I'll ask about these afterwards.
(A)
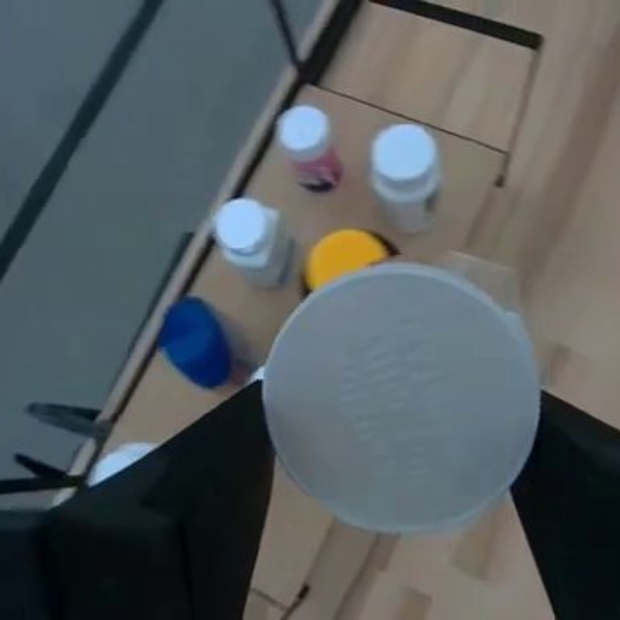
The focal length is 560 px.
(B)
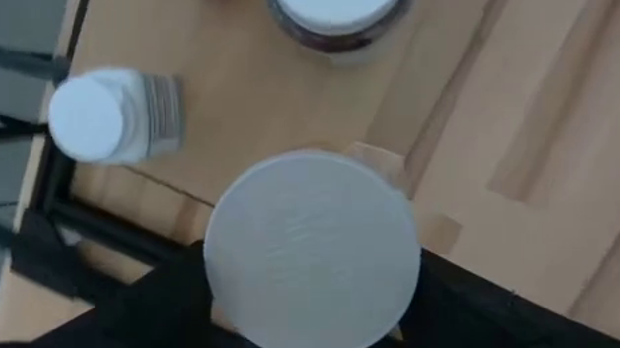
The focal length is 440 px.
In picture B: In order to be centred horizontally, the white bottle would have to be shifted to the right.
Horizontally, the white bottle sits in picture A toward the right.
